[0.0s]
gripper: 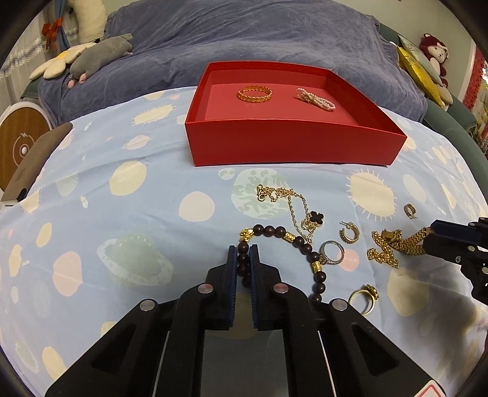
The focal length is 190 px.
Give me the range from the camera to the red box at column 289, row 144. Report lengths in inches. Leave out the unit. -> 6
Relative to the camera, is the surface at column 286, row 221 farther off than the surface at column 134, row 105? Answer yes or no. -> no
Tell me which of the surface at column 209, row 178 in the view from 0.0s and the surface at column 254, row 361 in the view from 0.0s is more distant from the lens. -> surface at column 209, row 178 in the view from 0.0s
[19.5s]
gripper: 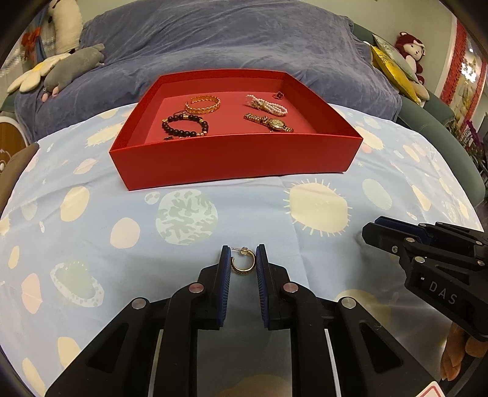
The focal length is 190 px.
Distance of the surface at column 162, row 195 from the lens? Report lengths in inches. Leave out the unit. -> 6
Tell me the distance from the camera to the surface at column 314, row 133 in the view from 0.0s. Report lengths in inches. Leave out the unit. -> 6
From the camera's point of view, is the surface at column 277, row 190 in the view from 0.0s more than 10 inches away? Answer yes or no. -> no
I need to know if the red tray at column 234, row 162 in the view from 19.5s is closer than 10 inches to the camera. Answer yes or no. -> yes
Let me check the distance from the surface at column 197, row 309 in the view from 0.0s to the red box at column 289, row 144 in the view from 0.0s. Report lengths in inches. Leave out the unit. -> 6
